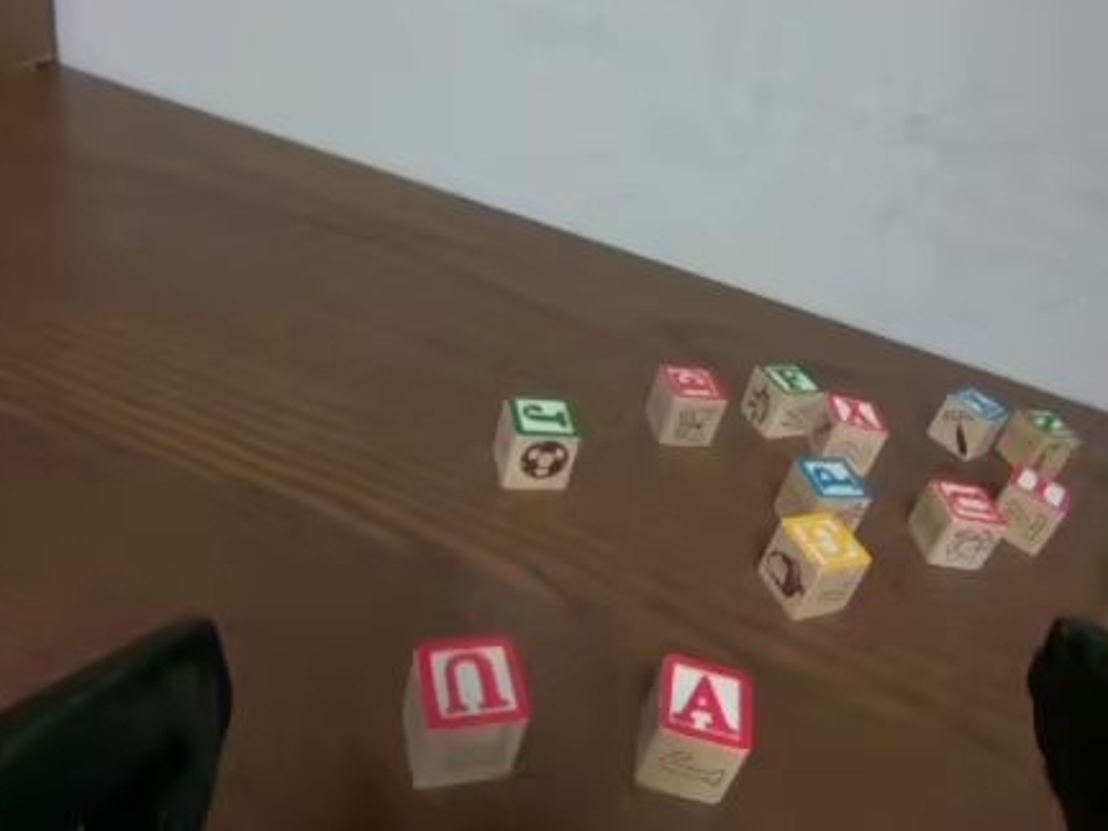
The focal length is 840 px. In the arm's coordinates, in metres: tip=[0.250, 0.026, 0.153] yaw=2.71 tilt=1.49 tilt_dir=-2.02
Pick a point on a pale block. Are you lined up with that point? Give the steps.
Pale block: pixel (688, 393)
Going straight down, the gripper lands: below the image
Offset right in the image ~ 0.070 m
Offset up in the image ~ 0.288 m
Image right, in the arm's axes = (cos(yaw), sin(yaw)) = (cos(2.71), sin(2.71)) = (-0.908, 0.418)
Image up, in the arm's axes = (-sin(yaw), cos(yaw)) = (-0.418, -0.908)
Move = offset right * image right + offset up * image up = 0.070 * (-0.908, 0.418) + 0.288 * (-0.418, -0.908) = (-0.184, -0.232) m
Goal = tip + move = (0.250, 0.026) + (-0.184, -0.232) = (0.066, -0.206) m
Length of the move = sqrt((-0.184)**2 + (-0.232)**2) = 0.296 m
Lined up (within 0.02 m)? 0.296 >= 0.02, so no
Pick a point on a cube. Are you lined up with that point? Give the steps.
Cube: pixel (814, 562)
Going straight down, the gripper lands: below the image
Offset right in the image ~ 0.117 m
Offset up in the image ~ 0.183 m
Image right, in the arm's axes = (cos(yaw), sin(yaw)) = (cos(2.71), sin(2.71)) = (-0.908, 0.418)
Image up, in the arm's axes = (-sin(yaw), cos(yaw)) = (-0.418, -0.908)
Move = offset right * image right + offset up * image up = 0.117 * (-0.908, 0.418) + 0.183 * (-0.418, -0.908) = (-0.183, -0.117) m
Goal = tip + move = (0.250, 0.026) + (-0.183, -0.117) = (0.067, -0.091) m
Length of the move = sqrt((-0.183)**2 + (-0.117)**2) = 0.217 m
Lined up (within 0.02 m)? 0.217 >= 0.02, so no
